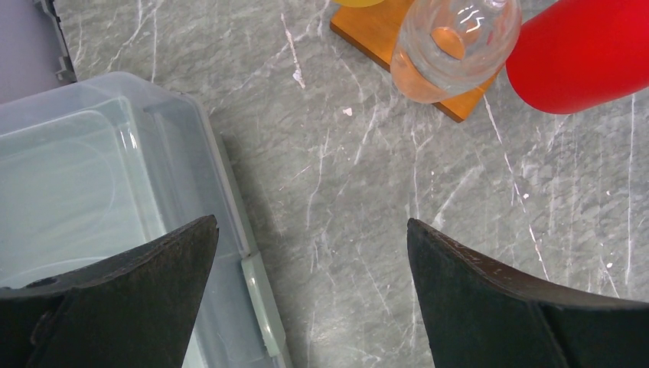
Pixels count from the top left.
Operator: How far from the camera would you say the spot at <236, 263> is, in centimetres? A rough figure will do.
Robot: 29 centimetres.
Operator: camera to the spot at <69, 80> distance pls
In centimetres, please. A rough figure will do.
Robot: 45 centimetres.
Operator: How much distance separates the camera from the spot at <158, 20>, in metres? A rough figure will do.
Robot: 0.43 metres.
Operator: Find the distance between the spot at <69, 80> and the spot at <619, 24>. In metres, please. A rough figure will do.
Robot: 0.58 metres.
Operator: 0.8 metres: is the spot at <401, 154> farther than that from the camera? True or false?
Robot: False.
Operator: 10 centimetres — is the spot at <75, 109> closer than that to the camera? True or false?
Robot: False.
